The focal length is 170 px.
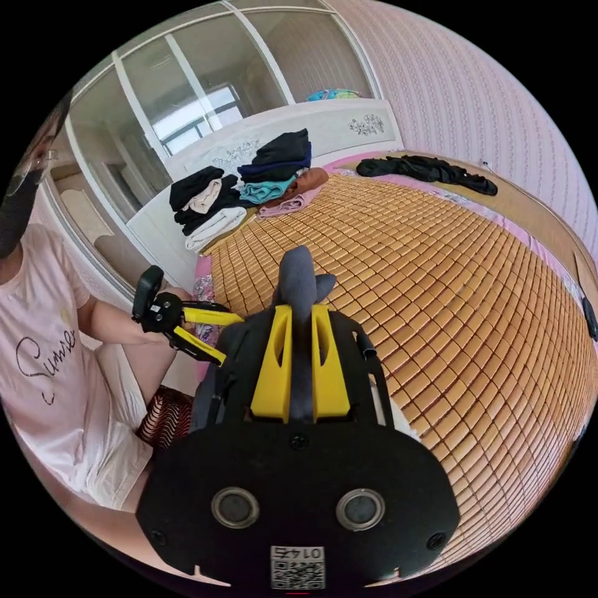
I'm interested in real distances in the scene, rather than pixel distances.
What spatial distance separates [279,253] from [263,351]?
1.376ft

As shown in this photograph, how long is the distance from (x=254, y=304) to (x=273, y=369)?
31.7 cm

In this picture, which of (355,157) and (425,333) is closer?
(425,333)

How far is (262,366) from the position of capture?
0.075 m

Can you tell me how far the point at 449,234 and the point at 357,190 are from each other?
44.2 centimetres

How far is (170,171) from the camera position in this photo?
68.7cm

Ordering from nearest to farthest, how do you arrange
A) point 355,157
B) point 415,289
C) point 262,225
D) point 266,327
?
1. point 266,327
2. point 415,289
3. point 262,225
4. point 355,157

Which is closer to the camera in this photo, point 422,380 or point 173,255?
point 422,380

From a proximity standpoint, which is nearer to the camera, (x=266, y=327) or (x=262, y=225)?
(x=266, y=327)

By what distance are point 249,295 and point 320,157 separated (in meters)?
1.186

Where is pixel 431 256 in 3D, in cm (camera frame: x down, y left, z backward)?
(-10.8, -28.4, -30.5)

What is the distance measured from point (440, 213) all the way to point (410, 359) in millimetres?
477

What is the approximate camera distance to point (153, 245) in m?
0.975

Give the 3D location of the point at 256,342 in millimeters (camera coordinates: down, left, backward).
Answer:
(18, 22, -87)

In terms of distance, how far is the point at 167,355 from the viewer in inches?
14.76

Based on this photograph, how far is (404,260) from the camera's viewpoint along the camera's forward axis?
1.059 feet

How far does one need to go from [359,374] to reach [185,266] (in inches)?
59.35

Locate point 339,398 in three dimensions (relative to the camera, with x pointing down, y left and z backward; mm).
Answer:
(36, -16, -62)

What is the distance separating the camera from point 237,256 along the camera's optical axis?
1.790 ft

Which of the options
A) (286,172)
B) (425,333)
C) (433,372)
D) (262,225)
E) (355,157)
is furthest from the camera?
(355,157)

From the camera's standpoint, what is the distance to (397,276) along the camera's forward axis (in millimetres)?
307

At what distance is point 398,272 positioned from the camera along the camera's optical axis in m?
0.311

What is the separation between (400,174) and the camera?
2.068 ft
